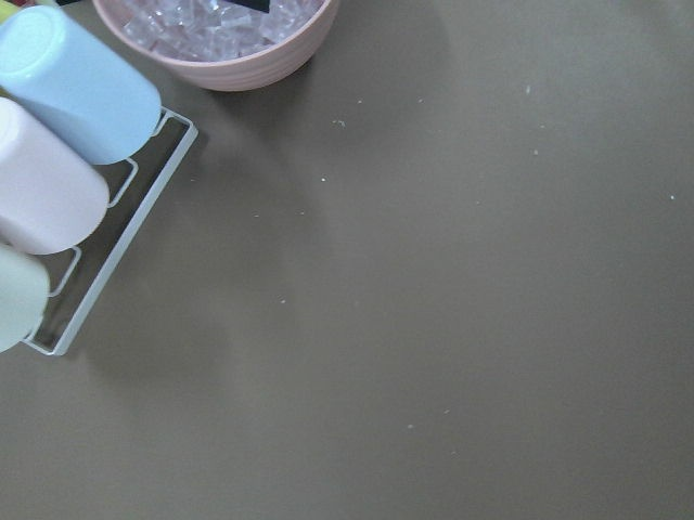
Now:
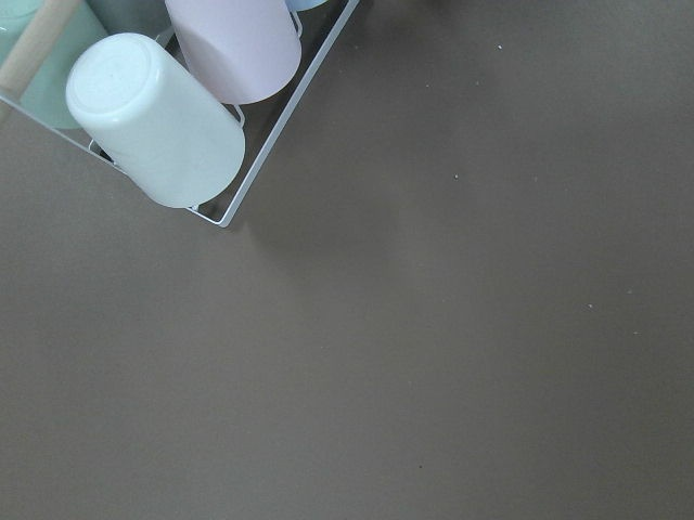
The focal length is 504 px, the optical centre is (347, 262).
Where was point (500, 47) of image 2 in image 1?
[323, 179]
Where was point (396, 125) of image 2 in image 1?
[227, 252]
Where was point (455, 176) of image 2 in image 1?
[282, 300]
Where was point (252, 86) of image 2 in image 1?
[48, 240]
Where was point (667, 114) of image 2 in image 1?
[473, 238]
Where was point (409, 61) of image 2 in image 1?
[241, 192]
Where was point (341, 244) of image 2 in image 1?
[172, 370]
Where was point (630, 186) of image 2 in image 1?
[441, 308]
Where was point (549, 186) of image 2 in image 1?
[367, 309]
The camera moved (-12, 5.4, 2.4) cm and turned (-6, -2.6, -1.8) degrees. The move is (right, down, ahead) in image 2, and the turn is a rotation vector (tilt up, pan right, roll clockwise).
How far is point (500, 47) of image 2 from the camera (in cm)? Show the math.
Match in image 1: (323, 179)
Lens distortion: small
Corrected for the turn = (323, 179) rotated by (6, 2.6, 1.8) degrees = (349, 123)
Disparity in x = 349 - 500 = -151 px
Pixels from centre = 349 - 347 = 2 px
Depth = (focal length · move right - pixels from centre · move ahead) / disparity = (504 · (-12) - 2 · 2.4) / (-151) = (-6048 - 4.8) / (-151) = -6052.8 / (-151) = 40.1 cm
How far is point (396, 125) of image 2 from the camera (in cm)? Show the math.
Match in image 1: (227, 252)
Lens distortion: small
Corrected for the turn = (227, 252) rotated by (6, 2.6, 1.8) degrees = (251, 196)
Disparity in x = 251 - 396 = -145 px
Pixels from centre = 251 - 347 = -96 px
Depth = (focal length · move right - pixels from centre · move ahead) / disparity = (504 · (-12) - (-96) · 2.4) / (-145) = (-6048 - (-230.4)) / (-145) = -5817.6 / (-145) = 40.1 cm
